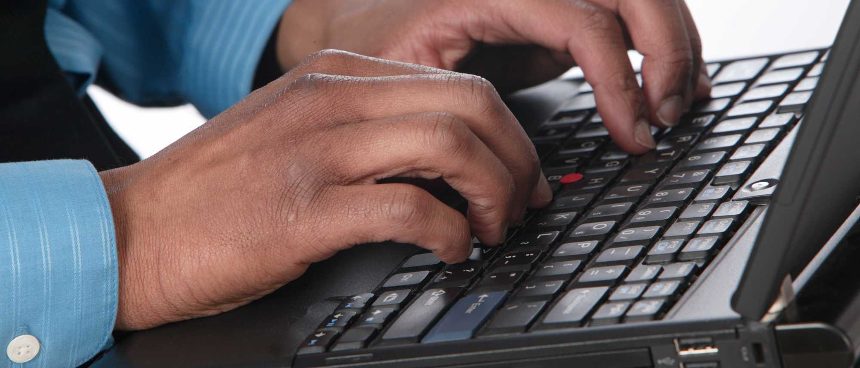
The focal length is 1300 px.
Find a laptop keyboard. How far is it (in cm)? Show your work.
Pixel: (594, 222)
Edge pixels: (297, 351), (822, 63)
Apparent size = sqrt((822 - 297)**2 + (351 - 63)**2) = 599 px
Physical size ~ 21.0 cm
Distance = focal length * physical size / apparent size = 1300 * 21.0 / 599 = 45.6 cm
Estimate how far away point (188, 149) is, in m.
0.488
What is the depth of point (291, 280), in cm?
47.4
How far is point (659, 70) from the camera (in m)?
0.571
